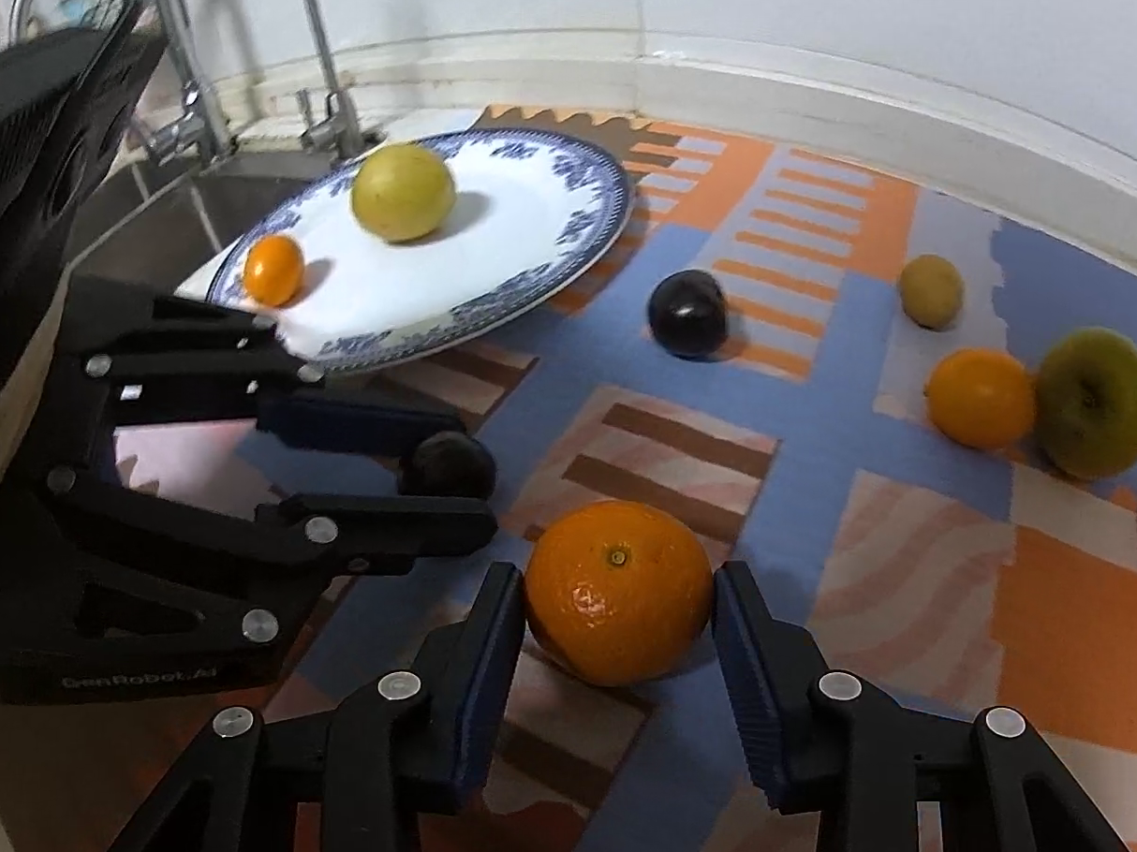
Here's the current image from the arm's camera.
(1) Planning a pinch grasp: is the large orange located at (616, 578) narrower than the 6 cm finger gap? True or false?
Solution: True
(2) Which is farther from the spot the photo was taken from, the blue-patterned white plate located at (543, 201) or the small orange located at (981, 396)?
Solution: The blue-patterned white plate
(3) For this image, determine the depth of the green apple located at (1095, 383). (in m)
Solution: 0.129 m
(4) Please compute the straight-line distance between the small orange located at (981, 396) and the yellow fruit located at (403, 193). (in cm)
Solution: 23.7 cm
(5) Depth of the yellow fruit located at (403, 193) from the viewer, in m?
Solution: 0.228 m
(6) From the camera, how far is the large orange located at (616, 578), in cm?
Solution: 10.1 cm
